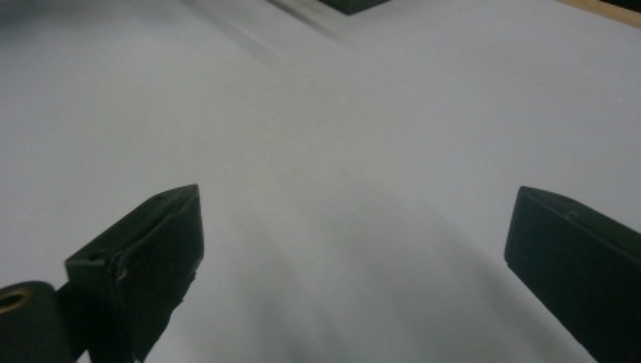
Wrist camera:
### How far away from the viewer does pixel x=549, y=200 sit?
around 7.9 cm

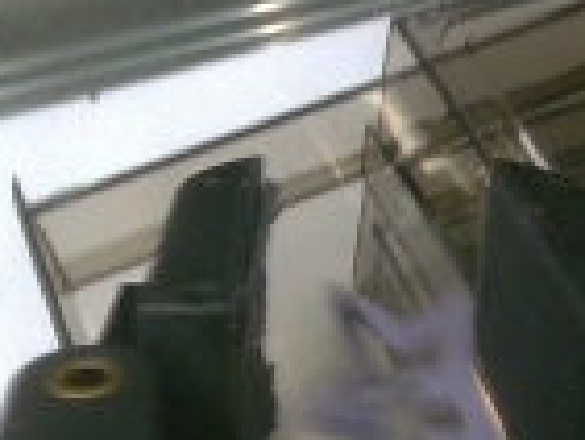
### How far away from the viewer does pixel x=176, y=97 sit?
around 29.0 cm

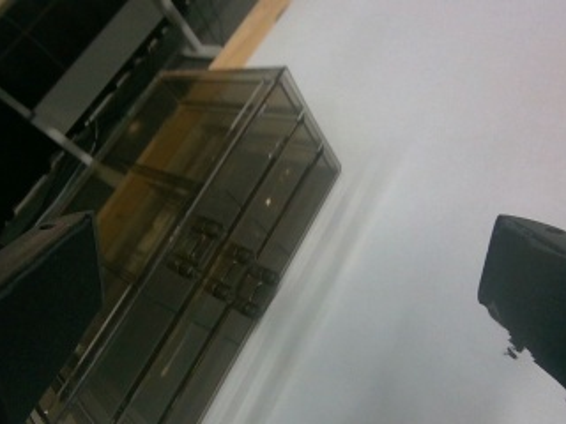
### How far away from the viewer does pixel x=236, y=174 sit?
around 22.2 cm

